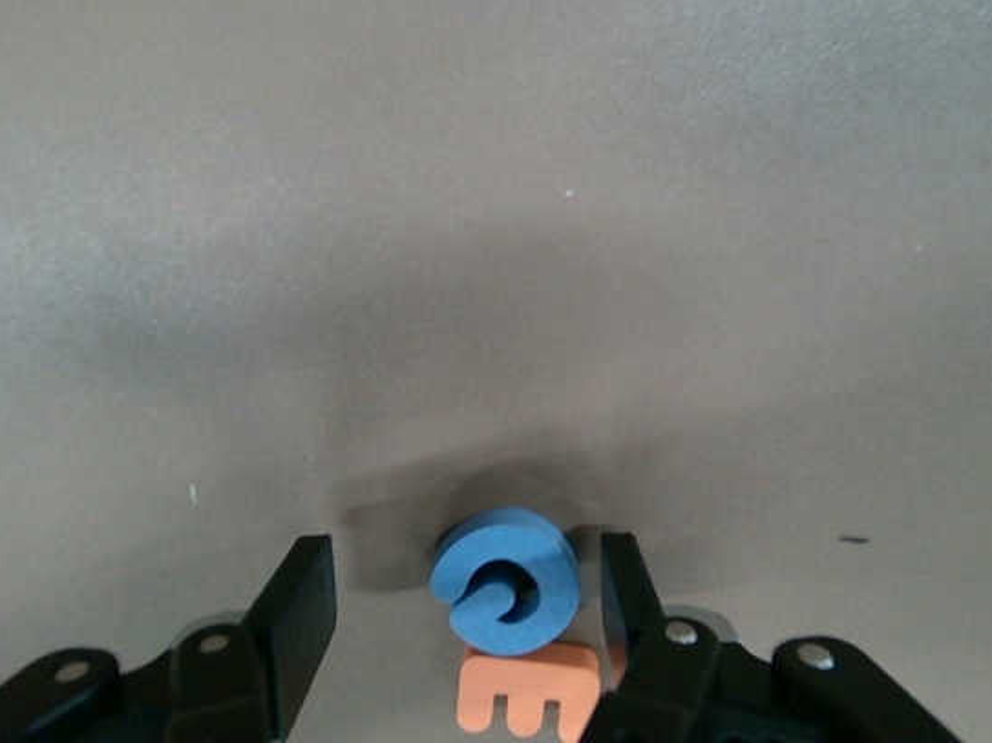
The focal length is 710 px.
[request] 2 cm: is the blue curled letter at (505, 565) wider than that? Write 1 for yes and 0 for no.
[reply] 1
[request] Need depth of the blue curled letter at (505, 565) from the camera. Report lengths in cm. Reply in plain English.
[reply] 16.1 cm from the camera.
